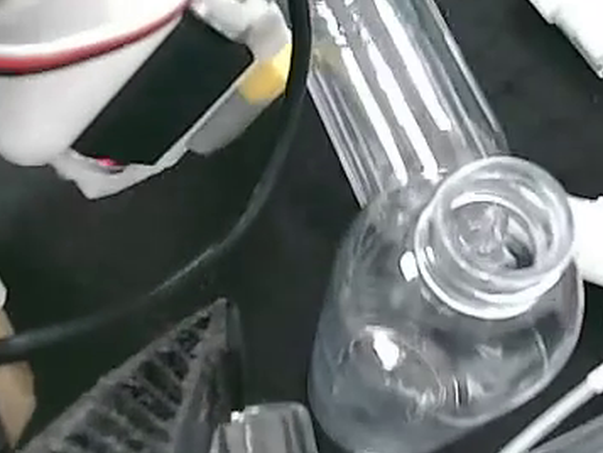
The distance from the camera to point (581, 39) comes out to 9.7 inches.
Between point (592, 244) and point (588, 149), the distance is 1.9 inches.
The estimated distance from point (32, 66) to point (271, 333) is 4.7 inches.
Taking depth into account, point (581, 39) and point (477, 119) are 2.7 inches apart.
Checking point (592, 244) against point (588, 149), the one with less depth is point (592, 244).
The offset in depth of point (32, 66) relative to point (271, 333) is -4.0 inches.
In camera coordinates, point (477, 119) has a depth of 8.1 inches.
